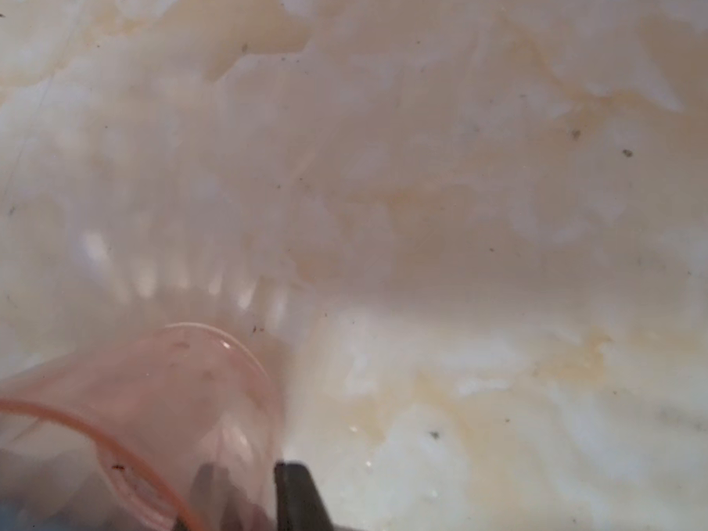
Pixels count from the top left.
Prompt: How far back from the lens is the spot at (684, 159)?
Response: Its depth is about 145mm.

Prompt: How much distance separates the camera from the spot at (349, 100)?
Response: 143mm.

Prompt: From where this photo was taken, how far away is the spot at (529, 259)?
Response: The spot at (529, 259) sits about 148mm away.

Prompt: What distance separates the spot at (118, 127) from the spot at (684, 159)?
Response: Looks like 148mm.

Prompt: In this image, is the spot at (118, 127) over 100mm away from the camera?
Response: yep

Prompt: How much is the distance from the spot at (349, 100) to the spot at (466, 267)?
Response: Just about 52mm.

Prompt: From the spot at (529, 259), how far is the spot at (668, 1)?
Response: About 66mm apart.

